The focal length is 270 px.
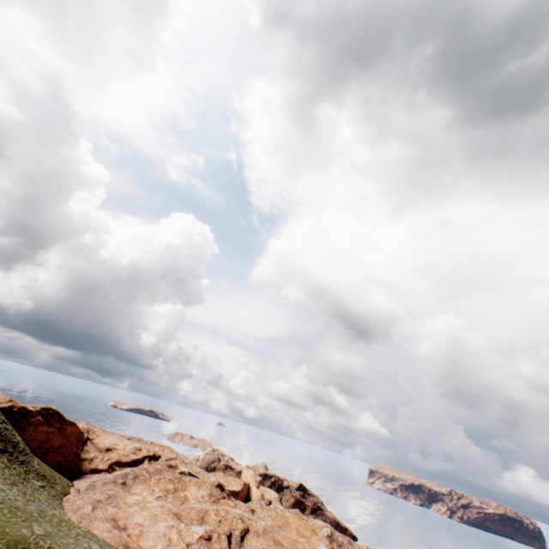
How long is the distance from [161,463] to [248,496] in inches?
1167

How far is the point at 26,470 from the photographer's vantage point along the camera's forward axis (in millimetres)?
32875

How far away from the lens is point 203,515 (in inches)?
1510

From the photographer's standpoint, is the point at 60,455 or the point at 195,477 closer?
the point at 60,455

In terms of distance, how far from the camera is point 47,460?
4609cm

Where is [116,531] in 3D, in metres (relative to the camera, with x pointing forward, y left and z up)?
(28.47, 16.41, -26.64)

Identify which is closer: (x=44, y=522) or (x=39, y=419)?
(x=44, y=522)

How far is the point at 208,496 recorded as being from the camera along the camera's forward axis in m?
51.7

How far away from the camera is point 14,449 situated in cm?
3359

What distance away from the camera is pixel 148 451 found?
6881 centimetres

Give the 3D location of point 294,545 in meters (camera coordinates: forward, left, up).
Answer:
(41.47, -3.05, -41.02)

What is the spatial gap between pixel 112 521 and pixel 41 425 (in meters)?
25.9

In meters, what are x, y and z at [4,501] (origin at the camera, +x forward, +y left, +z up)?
(23.61, 23.20, -19.51)

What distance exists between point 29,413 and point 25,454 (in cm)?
1292

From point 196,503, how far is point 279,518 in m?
14.6

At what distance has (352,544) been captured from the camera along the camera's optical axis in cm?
5906

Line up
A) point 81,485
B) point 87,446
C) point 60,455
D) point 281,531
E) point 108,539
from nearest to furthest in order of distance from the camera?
point 108,539, point 81,485, point 281,531, point 60,455, point 87,446

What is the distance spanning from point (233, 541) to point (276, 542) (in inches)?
342

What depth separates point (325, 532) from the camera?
5856 centimetres

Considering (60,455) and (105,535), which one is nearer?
(105,535)

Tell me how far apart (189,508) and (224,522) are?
9780 mm

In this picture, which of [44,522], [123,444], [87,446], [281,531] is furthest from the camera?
[123,444]

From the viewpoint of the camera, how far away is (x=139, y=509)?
35969 millimetres
